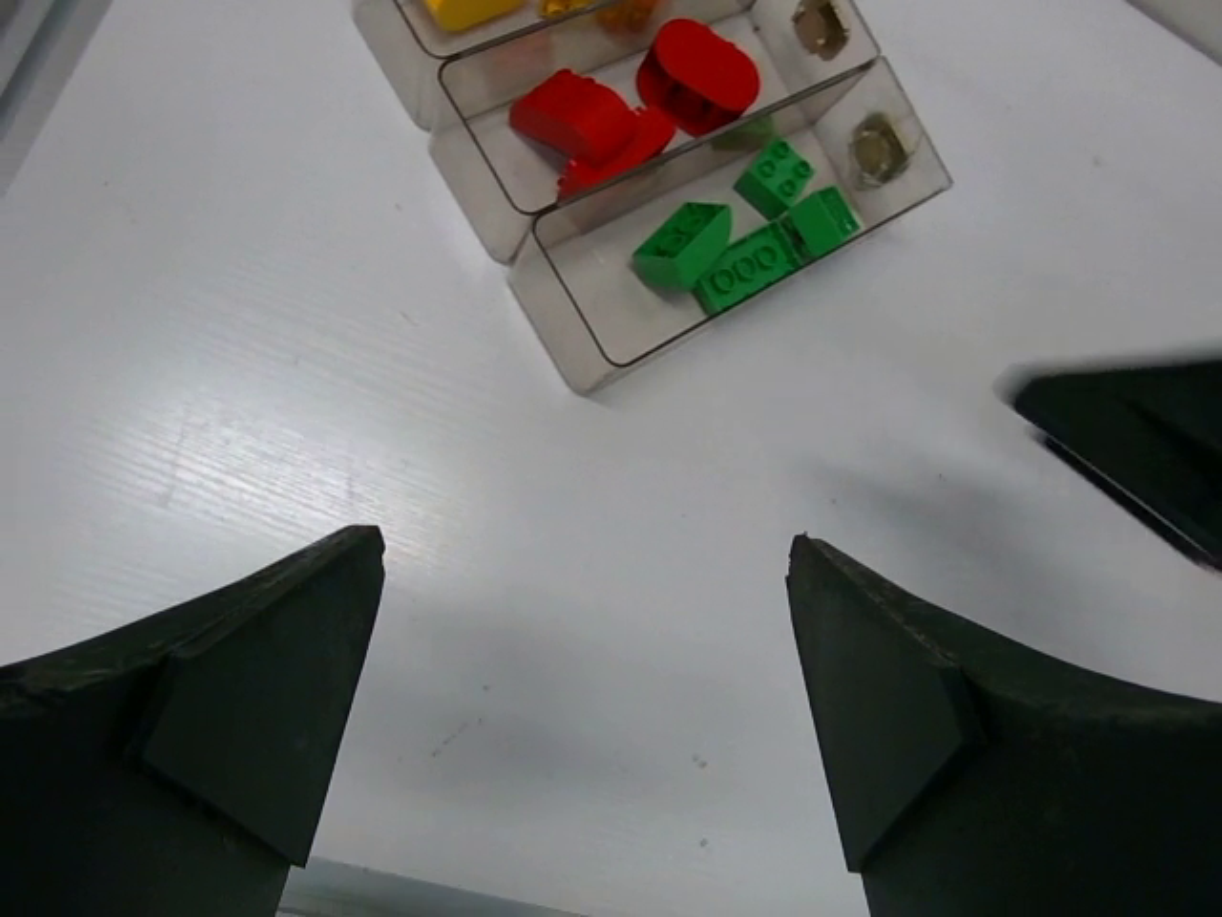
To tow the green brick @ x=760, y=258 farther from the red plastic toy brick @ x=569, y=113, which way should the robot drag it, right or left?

Right.

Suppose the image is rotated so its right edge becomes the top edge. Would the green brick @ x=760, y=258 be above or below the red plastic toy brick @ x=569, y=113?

Above.

